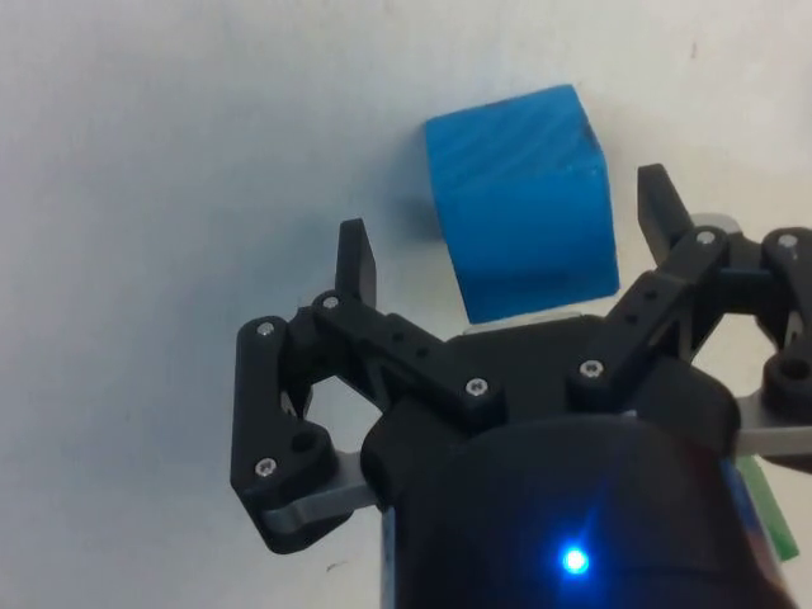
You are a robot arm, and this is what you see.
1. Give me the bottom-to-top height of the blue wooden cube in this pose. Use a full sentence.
The blue wooden cube stands 2.2 in high.
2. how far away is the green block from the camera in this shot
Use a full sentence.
The range from the camera to the green block is 13.2 in.
